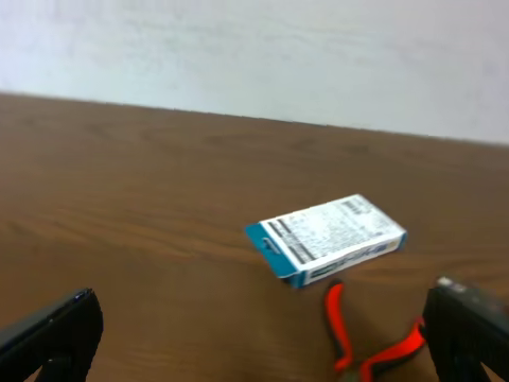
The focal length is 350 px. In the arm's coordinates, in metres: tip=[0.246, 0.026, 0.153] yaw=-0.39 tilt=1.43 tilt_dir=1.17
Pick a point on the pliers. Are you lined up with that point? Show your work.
Pliers: pixel (336, 318)
Where the gripper would land if it went straight down: below the picture
Gap right in the picture ≈ 0.071 m
Gap up in the picture ≈ 0.116 m
Picture right, in the arm's axes = (cos(yaw), sin(yaw)) = (cos(-0.39), sin(-0.39)) = (0.925, -0.380)
Picture up, in the arm's axes = (-sin(yaw), cos(yaw)) = (0.380, 0.925)
Move = gap right * picture right + gap up * picture up = 0.071 * (0.925, -0.380) + 0.116 * (0.380, 0.925) = (0.110, 0.080) m
New position = tip + move = (0.246, 0.026) + (0.110, 0.080) = (0.356, 0.106) m
Length of the move = sqrt(0.110^2 + 0.080^2) = 0.136 m
Lined up (within 0.02 m)? 0.136 >= 0.02, so no
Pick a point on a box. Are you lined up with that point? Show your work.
Box: pixel (328, 242)
Where the gripper would land if it went straight down: below the picture
Gap right in the picture ≈ 0.074 m
Gap up in the picture ≈ 0.188 m
Picture right, in the arm's axes = (cos(yaw), sin(yaw)) = (cos(-0.39), sin(-0.39)) = (0.925, -0.380)
Picture up, in the arm's axes = (-sin(yaw), cos(yaw)) = (0.380, 0.925)
Move = gap right * picture right + gap up * picture up = 0.074 * (0.925, -0.380) + 0.188 * (0.380, 0.925) = (0.140, 0.146) m
New position = tip + move = (0.246, 0.026) + (0.140, 0.146) = (0.386, 0.172) m
Length of the move = sqrt(0.140^2 + 0.146^2) = 0.202 m
Lined up (within 0.02 m)? 0.202 >= 0.02, so no
